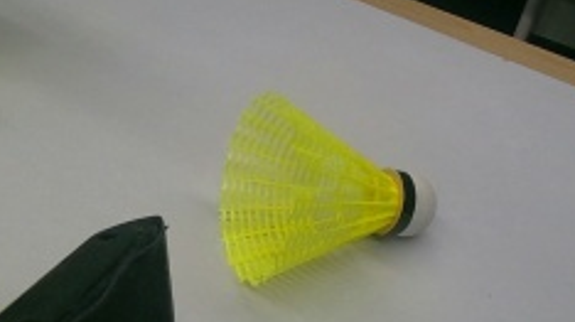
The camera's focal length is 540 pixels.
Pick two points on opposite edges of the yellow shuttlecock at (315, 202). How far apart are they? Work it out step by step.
Actual span ≈ 5.1 cm
Edges: (272, 277), (347, 148)
Apparent span = sqrt((347 - 272)^2 + (277 - 148)^2) = 149 px
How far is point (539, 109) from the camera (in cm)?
32.8
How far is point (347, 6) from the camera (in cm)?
39.8
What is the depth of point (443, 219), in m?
0.23
